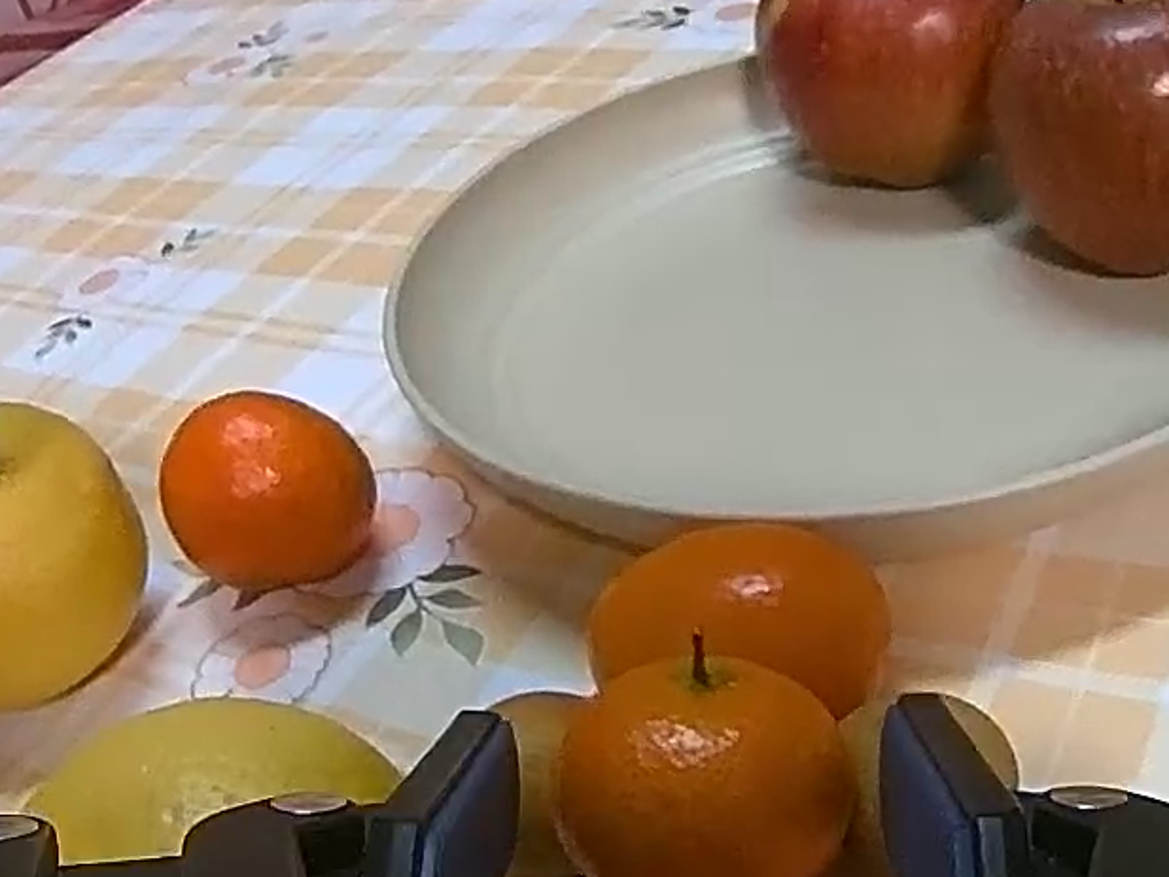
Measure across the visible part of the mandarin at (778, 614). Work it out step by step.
Actual size ≈ 4.1 cm
Endpoints: (605, 588), (889, 632)
Size in pixels = √((889 - 605)² + (632 - 588)²) = 287 px
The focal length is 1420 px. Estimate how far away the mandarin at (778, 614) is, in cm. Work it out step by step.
Depth = focal length · actual size / size in pixels = 1420 · 4.1 / 287 = 20.3 cm
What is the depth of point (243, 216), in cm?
41.3
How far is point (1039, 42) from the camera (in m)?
0.276
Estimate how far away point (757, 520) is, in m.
0.206
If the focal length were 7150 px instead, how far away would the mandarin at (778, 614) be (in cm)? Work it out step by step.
Depth = focal length · actual size / size in pixels = 7150 · 4.1 / 287 = 102.1 cm
